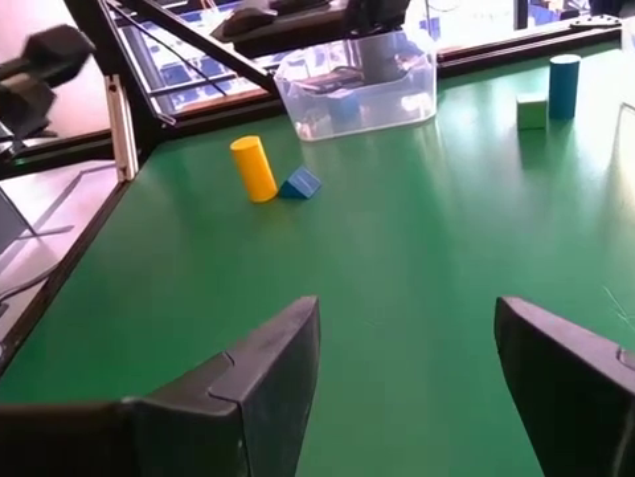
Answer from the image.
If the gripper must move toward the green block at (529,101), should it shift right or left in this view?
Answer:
Right.
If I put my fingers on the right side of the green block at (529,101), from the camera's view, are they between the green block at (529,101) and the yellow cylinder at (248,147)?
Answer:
No.
